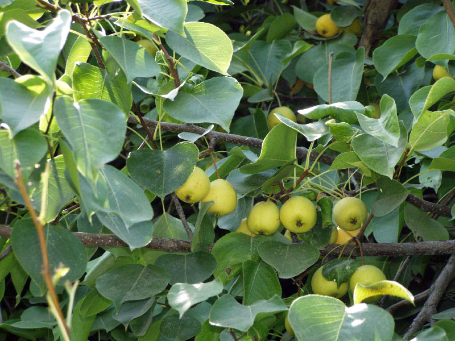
Estimate the physical length of the ripe pear at (327,286) from the picture. I need it in centimetres. Digits only.
4.1
Do you know how wide the yellow pear at (221,198) is? I need it in centimetres. Digits only.
3.9
Along whichever side is longest, how long is the green leaf at (119,206)? I need it in centimetres. Digits only.
8.1
checking depth order, the ripe pear at (327,286) or the green leaf at (119,206) nearer the camera?
green leaf
How far off is the ripe pear at (327,286) from the yellow pear at (221,198)? I need it in centimetres. Digits only.
14.9
